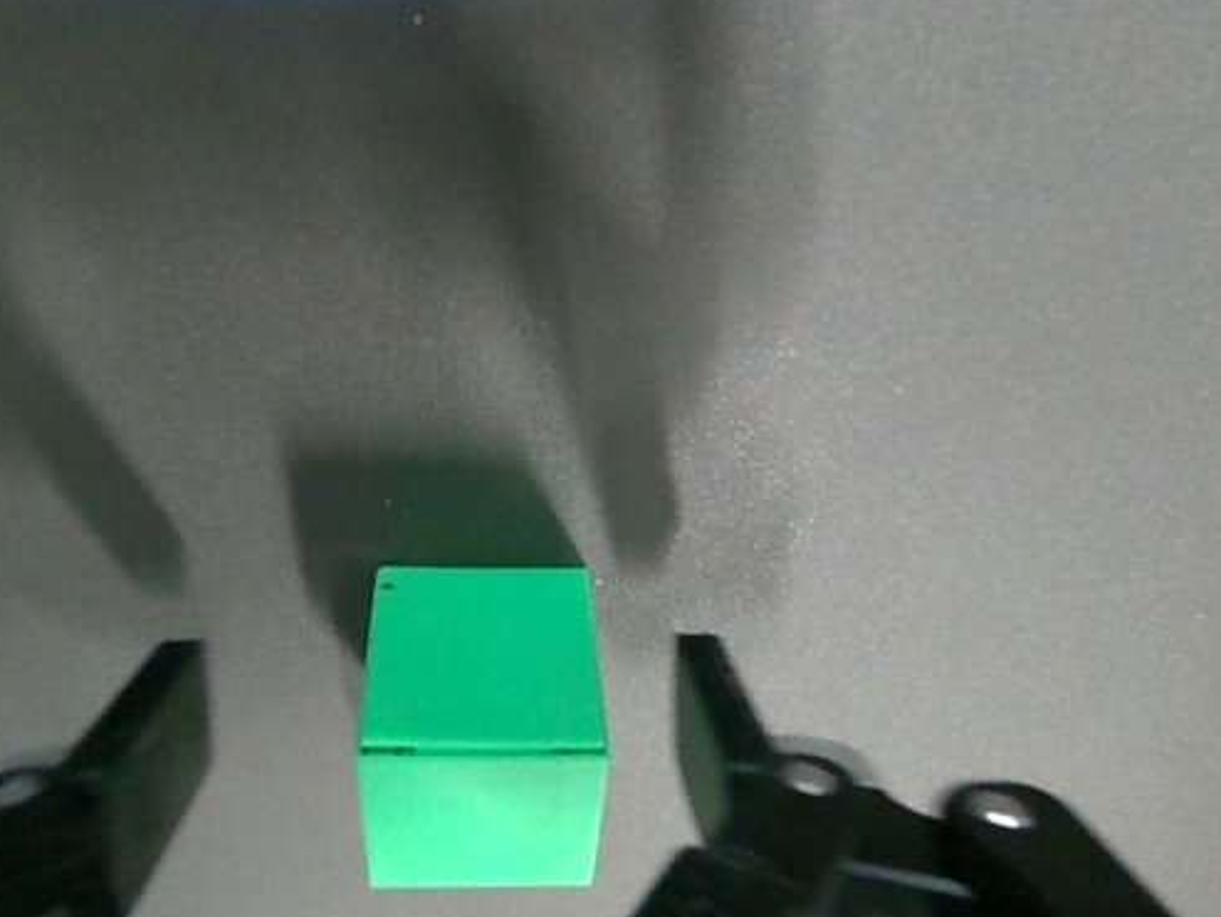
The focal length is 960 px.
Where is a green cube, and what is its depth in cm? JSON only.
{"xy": [483, 725], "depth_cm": 13.0}
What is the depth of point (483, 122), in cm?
11.2
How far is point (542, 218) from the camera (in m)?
0.12
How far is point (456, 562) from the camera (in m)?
0.15
